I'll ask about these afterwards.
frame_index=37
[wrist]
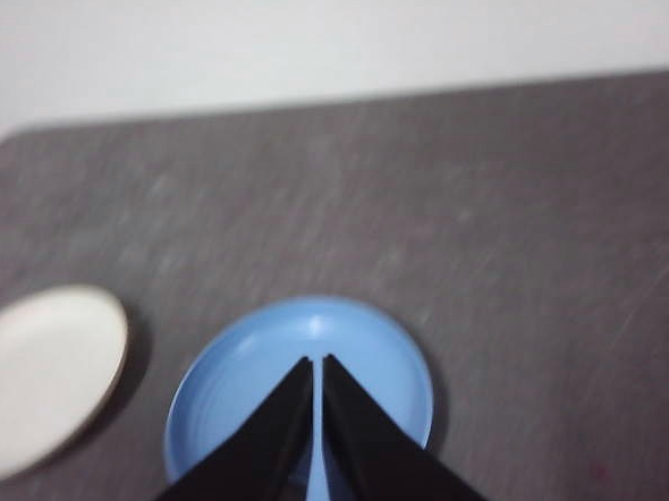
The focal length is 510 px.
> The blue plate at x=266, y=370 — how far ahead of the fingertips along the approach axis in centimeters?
26.0 centimetres.
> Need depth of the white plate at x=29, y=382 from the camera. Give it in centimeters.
47.1 centimetres.
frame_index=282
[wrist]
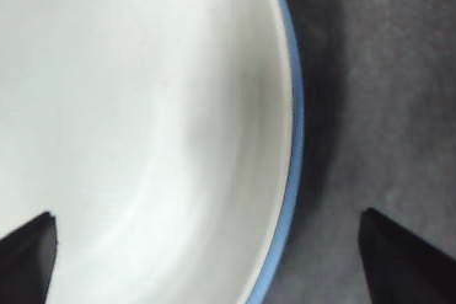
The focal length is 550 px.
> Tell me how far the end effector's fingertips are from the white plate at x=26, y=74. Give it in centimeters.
10.3 centimetres.
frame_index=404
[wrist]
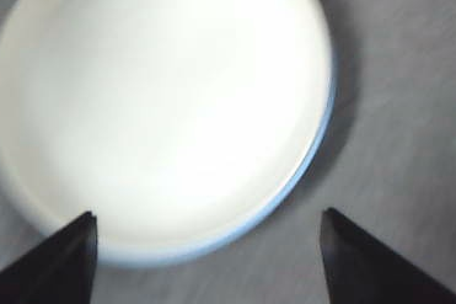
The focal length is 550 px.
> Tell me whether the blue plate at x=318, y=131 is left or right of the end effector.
Right.
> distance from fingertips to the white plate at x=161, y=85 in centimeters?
21.6 centimetres.
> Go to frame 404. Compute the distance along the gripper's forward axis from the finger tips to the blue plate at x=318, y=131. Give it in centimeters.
14.6 centimetres.
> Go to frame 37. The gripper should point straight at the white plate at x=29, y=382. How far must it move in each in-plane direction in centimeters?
Left: 26.2 centimetres, down: 21.2 centimetres.
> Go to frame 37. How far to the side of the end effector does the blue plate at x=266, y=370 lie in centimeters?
Left: 4.2 centimetres.
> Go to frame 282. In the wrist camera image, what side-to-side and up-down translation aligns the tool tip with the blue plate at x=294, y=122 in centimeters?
Right: 2.3 centimetres, up: 1.1 centimetres.
